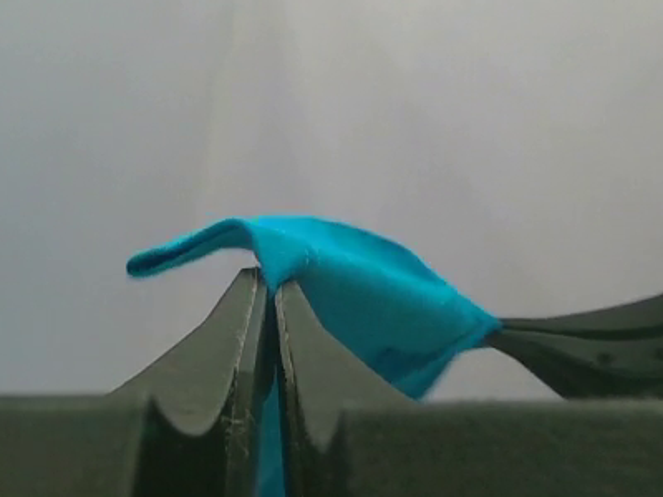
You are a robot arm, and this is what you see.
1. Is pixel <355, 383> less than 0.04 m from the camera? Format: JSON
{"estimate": false}
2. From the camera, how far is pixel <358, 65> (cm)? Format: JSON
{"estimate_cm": 78.2}
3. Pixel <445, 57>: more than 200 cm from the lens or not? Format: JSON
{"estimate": false}
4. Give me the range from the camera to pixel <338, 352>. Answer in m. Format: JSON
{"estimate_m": 0.097}
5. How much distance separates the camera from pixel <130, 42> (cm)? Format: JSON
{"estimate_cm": 70.5}
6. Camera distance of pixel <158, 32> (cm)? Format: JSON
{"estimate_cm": 74.0}
